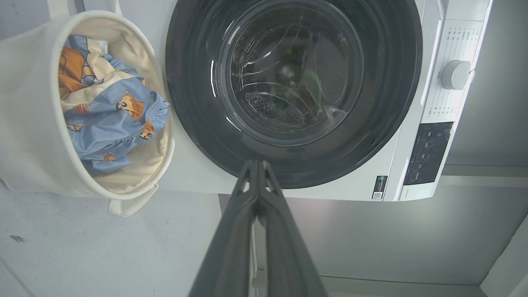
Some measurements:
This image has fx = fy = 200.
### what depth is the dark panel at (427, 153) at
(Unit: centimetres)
44.3cm

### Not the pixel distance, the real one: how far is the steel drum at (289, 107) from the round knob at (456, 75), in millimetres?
325mm

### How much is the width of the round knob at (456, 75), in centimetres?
5.1cm

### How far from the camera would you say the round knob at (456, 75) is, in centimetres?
36.6cm

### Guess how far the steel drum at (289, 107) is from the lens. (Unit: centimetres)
46.6cm

